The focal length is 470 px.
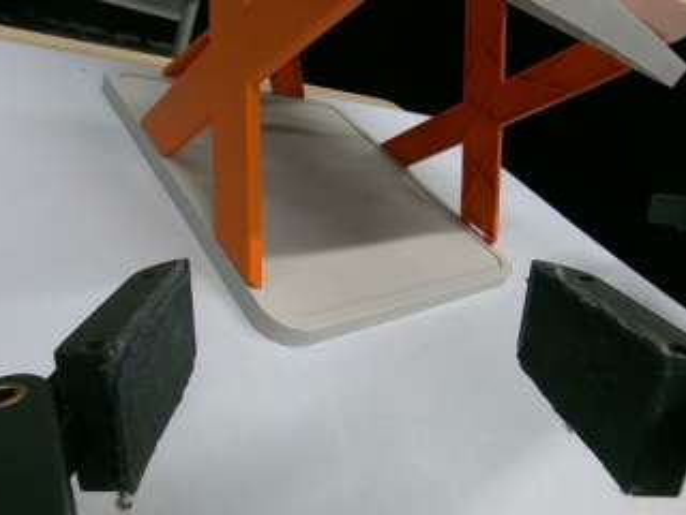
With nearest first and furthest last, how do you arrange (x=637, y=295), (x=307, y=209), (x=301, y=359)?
(x=301, y=359) < (x=307, y=209) < (x=637, y=295)

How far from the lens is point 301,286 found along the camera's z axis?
23.9 centimetres

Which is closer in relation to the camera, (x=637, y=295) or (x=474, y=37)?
(x=474, y=37)

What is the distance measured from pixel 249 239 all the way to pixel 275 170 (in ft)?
0.404

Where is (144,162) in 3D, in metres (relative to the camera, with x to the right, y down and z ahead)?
(-0.120, -0.058, 0.274)

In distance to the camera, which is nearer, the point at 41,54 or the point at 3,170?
the point at 3,170

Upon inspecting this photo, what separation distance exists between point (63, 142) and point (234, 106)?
0.119 m

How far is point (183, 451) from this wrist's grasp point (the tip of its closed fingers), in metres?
0.093

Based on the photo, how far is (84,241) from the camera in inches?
8.13

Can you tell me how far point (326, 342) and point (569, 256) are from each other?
348mm

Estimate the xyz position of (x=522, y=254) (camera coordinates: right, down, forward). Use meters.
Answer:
(0.162, -0.003, 0.432)

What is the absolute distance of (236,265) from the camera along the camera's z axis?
0.220m

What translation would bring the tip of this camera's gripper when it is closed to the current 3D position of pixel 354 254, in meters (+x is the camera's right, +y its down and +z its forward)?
(0.004, -0.010, 0.173)

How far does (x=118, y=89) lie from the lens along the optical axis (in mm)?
304

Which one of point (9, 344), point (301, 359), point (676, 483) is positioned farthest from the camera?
point (301, 359)

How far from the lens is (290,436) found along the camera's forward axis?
0.181m

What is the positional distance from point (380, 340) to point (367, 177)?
174mm

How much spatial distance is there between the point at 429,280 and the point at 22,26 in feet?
7.201

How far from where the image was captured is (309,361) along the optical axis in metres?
0.215

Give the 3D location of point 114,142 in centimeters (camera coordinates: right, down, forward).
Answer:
(-14.0, -7.0, 27.6)

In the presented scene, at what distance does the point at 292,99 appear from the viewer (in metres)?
0.444

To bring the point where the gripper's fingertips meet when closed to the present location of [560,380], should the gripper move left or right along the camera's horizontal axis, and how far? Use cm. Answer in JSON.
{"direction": "right", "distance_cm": 3.7}

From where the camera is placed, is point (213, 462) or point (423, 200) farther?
point (423, 200)

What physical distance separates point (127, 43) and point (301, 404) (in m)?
2.396

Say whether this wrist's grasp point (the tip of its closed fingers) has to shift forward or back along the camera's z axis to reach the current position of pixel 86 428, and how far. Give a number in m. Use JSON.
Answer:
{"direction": "back", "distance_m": 0.049}

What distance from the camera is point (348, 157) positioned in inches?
15.68

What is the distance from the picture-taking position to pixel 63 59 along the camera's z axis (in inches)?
12.82
